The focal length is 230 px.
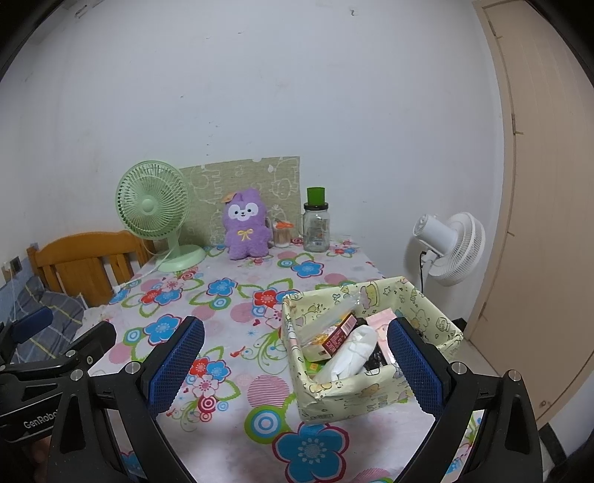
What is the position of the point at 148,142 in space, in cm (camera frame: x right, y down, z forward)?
(-50.7, -38.8, 60.0)

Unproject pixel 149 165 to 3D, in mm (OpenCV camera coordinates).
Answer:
(-363, -221, 453)

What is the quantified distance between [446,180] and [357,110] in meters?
0.472

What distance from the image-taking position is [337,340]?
0.847 feet

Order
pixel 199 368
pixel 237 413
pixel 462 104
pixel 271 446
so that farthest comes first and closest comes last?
pixel 462 104 > pixel 199 368 > pixel 237 413 > pixel 271 446

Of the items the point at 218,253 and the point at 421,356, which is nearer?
the point at 421,356

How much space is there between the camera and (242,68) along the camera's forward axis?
1.807 ft

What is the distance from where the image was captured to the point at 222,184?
2.311 ft

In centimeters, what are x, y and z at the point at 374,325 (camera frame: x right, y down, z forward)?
(10.3, 9.2, 27.7)

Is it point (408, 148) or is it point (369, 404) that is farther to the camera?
point (408, 148)

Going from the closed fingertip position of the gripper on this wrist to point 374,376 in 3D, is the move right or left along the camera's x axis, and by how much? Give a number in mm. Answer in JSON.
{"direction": "right", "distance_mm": 71}

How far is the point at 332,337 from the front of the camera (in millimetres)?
257

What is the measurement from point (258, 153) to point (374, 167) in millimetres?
403

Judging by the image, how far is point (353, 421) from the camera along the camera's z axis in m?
0.216

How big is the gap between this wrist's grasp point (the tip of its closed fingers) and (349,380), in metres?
0.100

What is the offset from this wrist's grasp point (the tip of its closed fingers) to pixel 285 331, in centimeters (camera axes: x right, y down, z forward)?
(-1.4, 6.1, 15.1)

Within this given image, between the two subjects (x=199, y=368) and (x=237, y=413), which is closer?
(x=237, y=413)

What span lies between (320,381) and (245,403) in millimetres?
116

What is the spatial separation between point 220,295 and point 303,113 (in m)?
0.599

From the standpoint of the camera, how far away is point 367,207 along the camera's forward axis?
0.790m

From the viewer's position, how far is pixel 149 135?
0.592 m

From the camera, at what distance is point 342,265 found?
59.3 cm

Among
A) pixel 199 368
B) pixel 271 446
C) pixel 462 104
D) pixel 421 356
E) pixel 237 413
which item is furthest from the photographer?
pixel 462 104

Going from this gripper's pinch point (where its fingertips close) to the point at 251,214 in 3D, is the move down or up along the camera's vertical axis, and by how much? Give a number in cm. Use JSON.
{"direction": "up", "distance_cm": 15.3}

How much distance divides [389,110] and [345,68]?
216mm

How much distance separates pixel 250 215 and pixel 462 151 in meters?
0.916

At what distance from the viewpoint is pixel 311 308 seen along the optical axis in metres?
0.317
